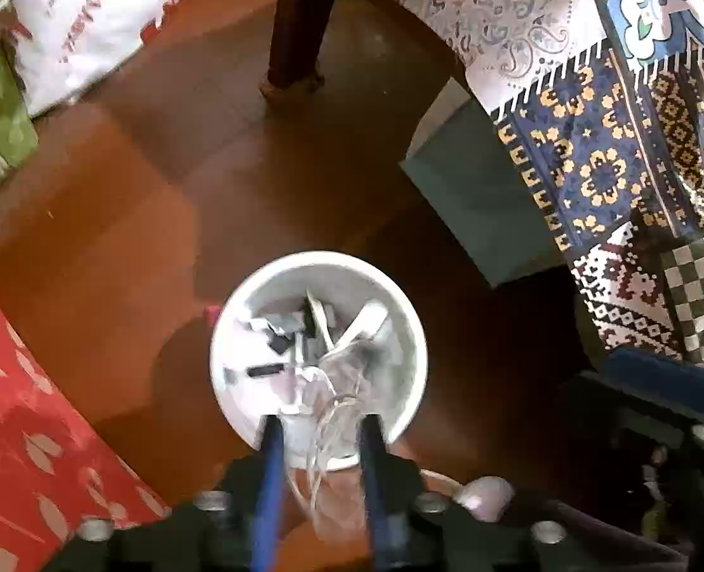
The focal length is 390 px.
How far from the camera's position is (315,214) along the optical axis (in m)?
0.540

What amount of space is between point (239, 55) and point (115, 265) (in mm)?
393

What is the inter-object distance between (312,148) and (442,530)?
1.828 feet

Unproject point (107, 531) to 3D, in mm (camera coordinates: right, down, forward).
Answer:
(-50, 49, 57)

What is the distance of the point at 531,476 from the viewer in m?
0.569

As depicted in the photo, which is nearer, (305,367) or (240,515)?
(240,515)

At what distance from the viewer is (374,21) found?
24.98 inches

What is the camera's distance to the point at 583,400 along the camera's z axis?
98 millimetres

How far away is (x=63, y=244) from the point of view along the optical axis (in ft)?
1.443

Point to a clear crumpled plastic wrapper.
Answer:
[330,454]

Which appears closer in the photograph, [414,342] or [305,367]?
[414,342]

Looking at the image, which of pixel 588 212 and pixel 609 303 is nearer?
pixel 588 212

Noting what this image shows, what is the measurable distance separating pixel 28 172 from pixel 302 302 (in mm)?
486

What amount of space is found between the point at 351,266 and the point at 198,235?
0.265 m

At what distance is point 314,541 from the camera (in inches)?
18.52

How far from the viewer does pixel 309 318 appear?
0.478m

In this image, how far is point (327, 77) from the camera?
583 millimetres

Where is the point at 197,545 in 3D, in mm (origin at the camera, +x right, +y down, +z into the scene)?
(-29, 49, 57)

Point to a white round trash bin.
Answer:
(318, 359)
